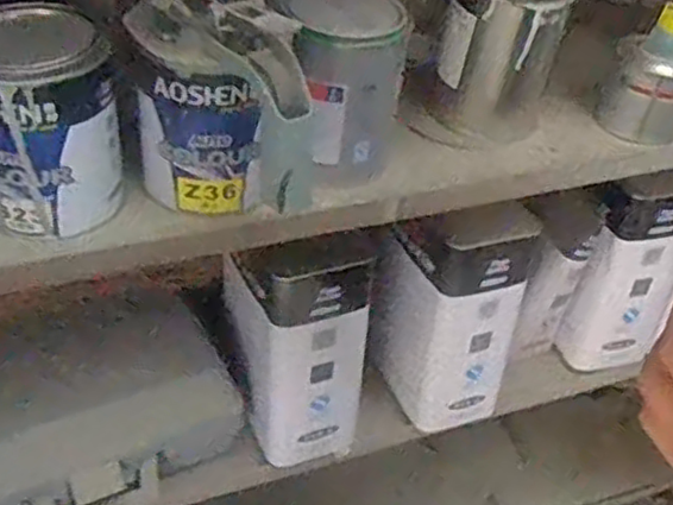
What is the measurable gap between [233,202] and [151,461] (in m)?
0.320

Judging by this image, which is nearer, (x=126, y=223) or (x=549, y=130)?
(x=126, y=223)

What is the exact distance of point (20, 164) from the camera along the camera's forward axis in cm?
52.5

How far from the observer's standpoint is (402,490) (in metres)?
1.276

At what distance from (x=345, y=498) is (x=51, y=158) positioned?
87.8 cm

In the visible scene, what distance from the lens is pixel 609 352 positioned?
38.60 inches

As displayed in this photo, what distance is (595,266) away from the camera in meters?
0.885

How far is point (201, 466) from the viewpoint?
0.817 m

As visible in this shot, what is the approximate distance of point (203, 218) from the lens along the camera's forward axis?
599 millimetres

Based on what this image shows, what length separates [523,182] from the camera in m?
0.687

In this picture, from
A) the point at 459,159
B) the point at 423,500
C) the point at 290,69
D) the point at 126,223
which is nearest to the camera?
the point at 290,69

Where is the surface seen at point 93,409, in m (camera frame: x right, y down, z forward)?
(-0.230, 0.148, 0.738)

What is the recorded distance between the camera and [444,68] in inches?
27.85

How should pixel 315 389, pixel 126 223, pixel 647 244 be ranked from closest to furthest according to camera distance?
pixel 126 223 < pixel 315 389 < pixel 647 244

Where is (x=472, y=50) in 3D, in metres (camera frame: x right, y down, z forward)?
(0.123, -0.182, 0.714)

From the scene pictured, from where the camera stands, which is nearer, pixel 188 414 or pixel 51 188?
pixel 51 188

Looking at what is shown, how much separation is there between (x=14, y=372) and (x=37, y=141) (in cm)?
29.2

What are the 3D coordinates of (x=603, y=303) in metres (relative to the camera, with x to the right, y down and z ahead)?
(0.316, 0.061, 0.940)

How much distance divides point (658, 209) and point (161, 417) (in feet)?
1.864

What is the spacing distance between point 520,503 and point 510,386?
37.6cm

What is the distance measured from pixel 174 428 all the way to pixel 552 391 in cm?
49.8

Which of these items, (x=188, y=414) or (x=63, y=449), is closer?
(x=63, y=449)

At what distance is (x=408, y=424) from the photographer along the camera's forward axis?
0.892 m
